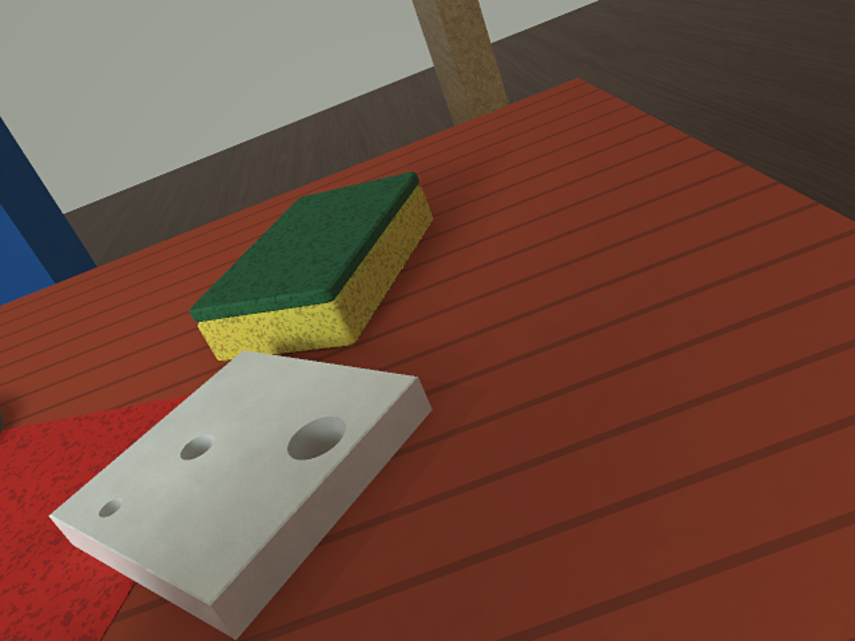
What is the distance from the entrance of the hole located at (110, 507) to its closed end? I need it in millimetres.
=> 3 mm
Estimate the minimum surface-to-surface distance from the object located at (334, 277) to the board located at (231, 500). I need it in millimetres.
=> 13 mm
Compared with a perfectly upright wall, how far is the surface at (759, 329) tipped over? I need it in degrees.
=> 90°
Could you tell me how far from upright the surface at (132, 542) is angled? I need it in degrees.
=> 90°
